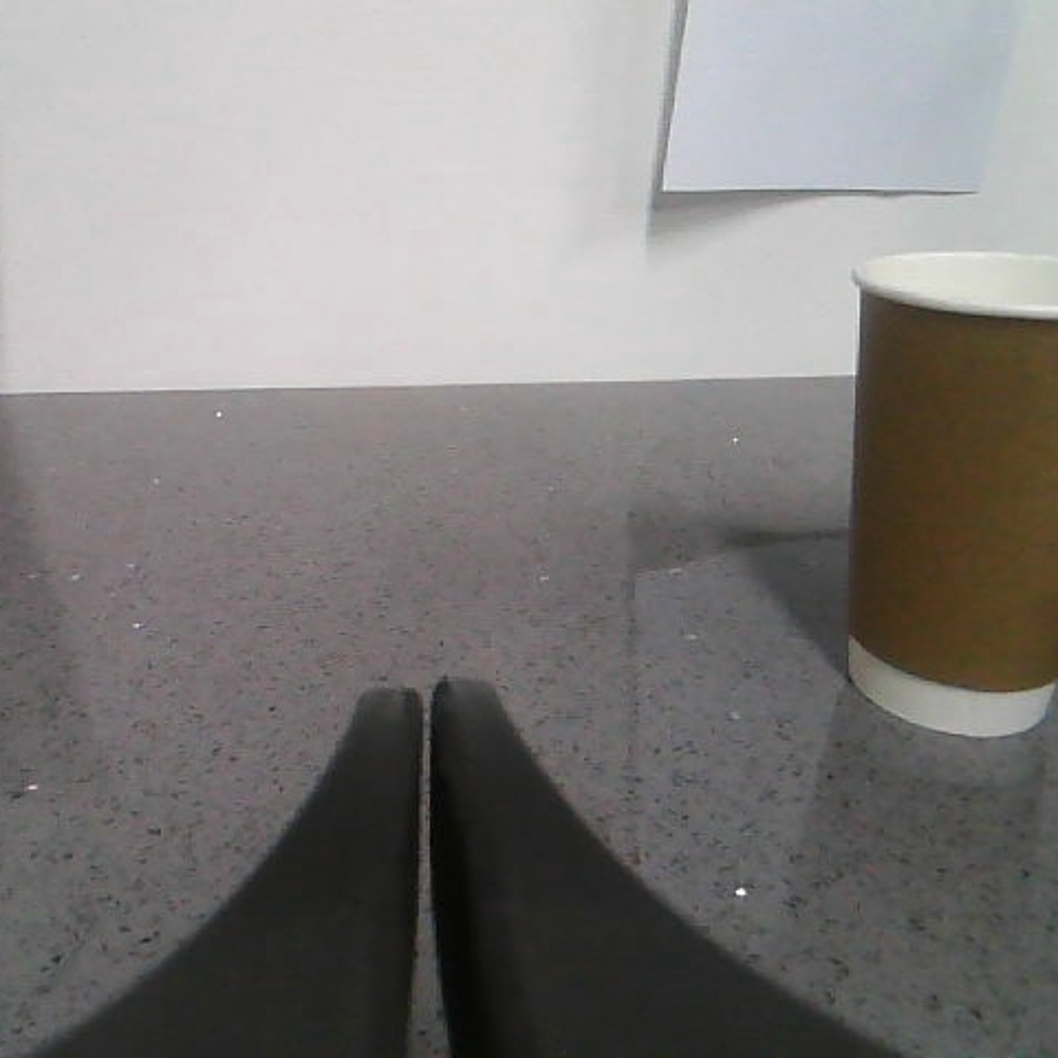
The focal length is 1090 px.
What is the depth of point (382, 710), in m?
0.108
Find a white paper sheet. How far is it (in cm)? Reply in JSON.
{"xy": [799, 93], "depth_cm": 61.0}
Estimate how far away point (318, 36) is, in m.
0.600
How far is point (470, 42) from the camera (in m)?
0.605
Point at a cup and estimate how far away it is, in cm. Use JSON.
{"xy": [1003, 362], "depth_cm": 27.6}
